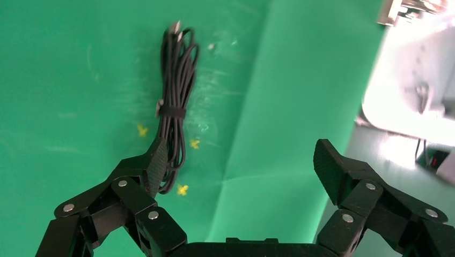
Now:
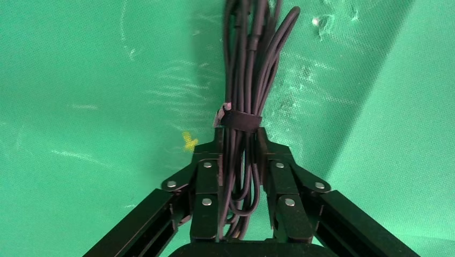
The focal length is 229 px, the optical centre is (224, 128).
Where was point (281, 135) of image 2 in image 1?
[201, 118]
